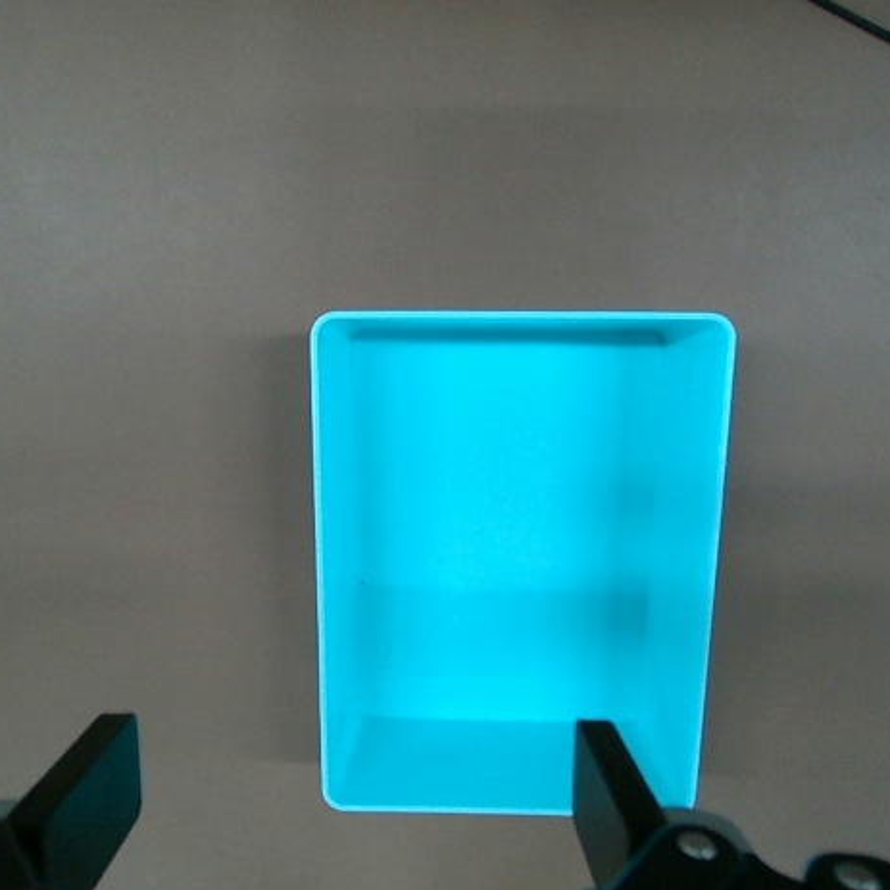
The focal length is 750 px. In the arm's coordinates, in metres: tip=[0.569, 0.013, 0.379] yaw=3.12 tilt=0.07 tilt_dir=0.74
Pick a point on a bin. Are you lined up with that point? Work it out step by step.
Bin: pixel (523, 502)
Going straight down, the gripper lands at: (419, 461)
Error right in the image ~ 0.074 m
Error up in the image ~ -0.030 m
Image right, in the arm's axes = (cos(yaw), sin(yaw)) = (cos(3.12), sin(3.12)) = (-1.000, 0.022)
Image up, in the arm's axes = (-sin(yaw), cos(yaw)) = (-0.022, -1.000)
Move = error right * image right + error up * image up = 0.074 * (-1.000, 0.022) + (-0.030) * (-0.022, -1.000) = (-0.073, 0.032) m
New position = tip + move = (0.569, 0.013) + (-0.073, 0.032) = (0.496, 0.045) m
Distance to move = sqrt((-0.073)**2 + 0.032**2) = 0.080 m
Lined up (within 0.02 m)? 0.080 >= 0.02, so no
